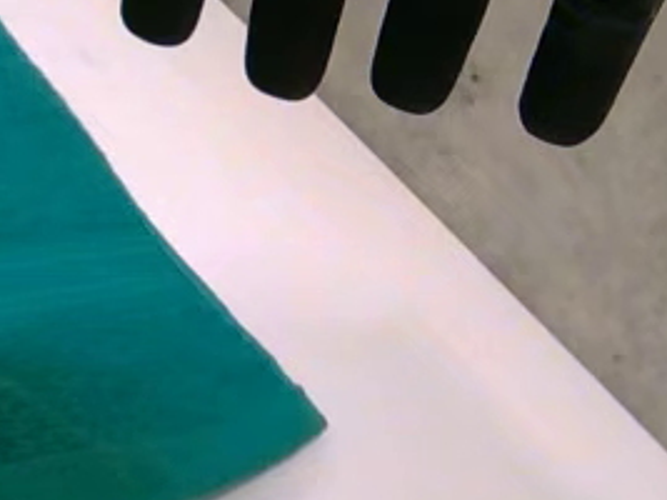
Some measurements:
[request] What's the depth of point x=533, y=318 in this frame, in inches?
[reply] about 25.6 in
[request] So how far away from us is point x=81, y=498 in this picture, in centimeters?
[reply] about 23.6 cm
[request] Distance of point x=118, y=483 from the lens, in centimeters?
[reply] about 25.1 cm
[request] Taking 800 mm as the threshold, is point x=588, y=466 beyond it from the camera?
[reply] nope
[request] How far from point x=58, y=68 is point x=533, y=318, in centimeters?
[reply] about 35.1 cm
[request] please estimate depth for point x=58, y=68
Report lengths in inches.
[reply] about 16.9 in
